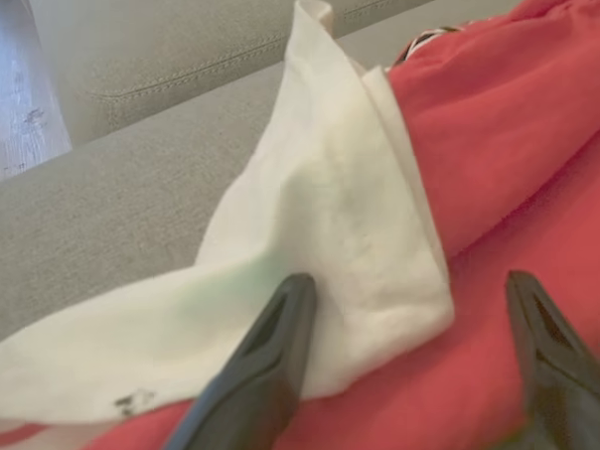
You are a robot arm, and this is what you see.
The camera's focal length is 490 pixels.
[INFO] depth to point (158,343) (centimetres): 10.8
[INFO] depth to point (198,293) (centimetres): 10.7
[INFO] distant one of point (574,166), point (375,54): point (375,54)
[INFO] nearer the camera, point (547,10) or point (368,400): point (368,400)
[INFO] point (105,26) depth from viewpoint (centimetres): 54.6
